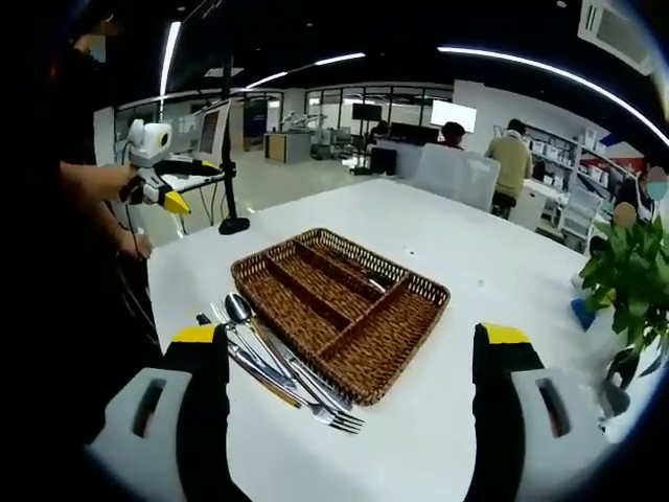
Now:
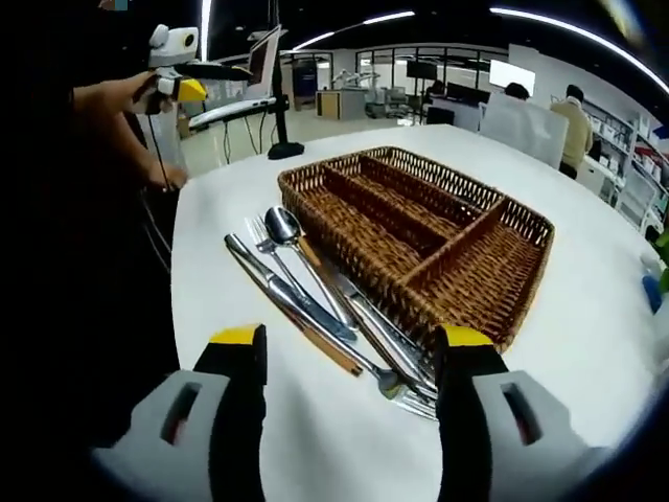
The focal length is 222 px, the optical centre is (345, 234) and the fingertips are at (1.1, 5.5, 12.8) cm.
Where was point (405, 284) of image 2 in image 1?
[318, 356]
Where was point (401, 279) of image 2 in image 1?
[316, 353]
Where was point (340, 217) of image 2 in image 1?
[279, 299]
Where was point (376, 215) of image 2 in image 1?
[305, 297]
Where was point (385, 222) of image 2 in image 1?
[311, 303]
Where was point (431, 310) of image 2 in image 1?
[333, 371]
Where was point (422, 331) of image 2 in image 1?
[333, 380]
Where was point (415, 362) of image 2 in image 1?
[334, 398]
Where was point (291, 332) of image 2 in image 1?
[254, 384]
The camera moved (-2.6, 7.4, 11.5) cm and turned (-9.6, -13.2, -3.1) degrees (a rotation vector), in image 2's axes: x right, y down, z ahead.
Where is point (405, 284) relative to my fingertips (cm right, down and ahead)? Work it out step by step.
Same point in image 1: (318, 356)
Lens distortion: too large to triangulate
Depth ≈ 16.1 cm
Right of the camera ≈ 4.5 cm
Down from the camera ≈ 3.9 cm
From the fingertips = (right, down, depth) − fingertips = (4.5, 3.9, 16.1) − (1.1, 5.5, 12.8) = (3.4, -1.6, 3.3) cm
Between the fingers? no
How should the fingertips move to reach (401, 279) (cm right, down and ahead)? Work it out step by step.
Same point in image 1: (316, 353)
Lens distortion: too large to triangulate
Depth ≈ 16.9 cm
Right of the camera ≈ 4.5 cm
Down from the camera ≈ 3.6 cm
From the fingertips = (right, down, depth) − fingertips = (4.5, 3.6, 16.9) − (1.1, 5.5, 12.8) = (3.4, -1.9, 4.1) cm
Between the fingers? no
